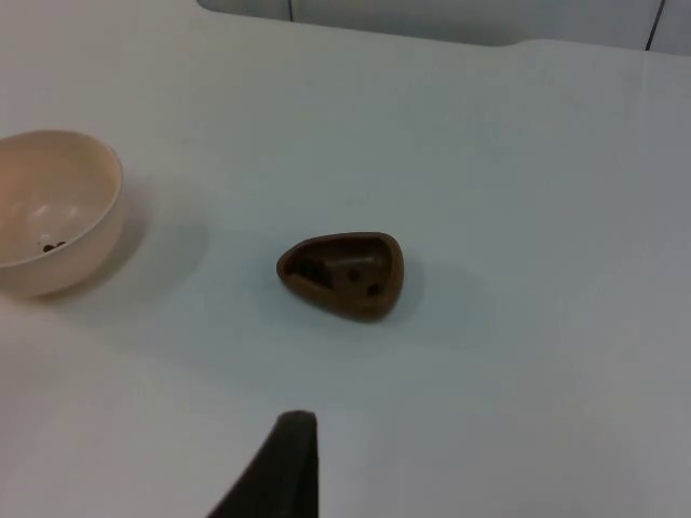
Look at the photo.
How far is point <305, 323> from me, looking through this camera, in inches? 18.8 in
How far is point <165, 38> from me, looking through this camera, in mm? 743 mm
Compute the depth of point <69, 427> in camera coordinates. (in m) 0.432 m
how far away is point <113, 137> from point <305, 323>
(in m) 0.294 m
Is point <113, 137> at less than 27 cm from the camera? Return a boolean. false
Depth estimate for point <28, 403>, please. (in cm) 44.5 cm
